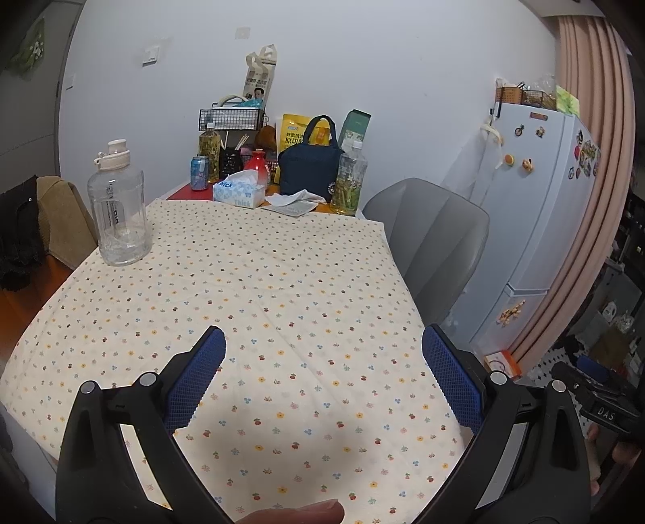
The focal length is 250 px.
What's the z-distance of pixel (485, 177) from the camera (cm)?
102.6 centimeters.
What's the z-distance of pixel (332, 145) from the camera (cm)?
79.4 centimeters.
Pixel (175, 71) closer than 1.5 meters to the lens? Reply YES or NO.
YES.
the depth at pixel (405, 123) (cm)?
100.8 centimeters.
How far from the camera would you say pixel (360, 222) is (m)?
0.718 meters.
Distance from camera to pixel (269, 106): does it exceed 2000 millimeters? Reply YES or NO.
NO.
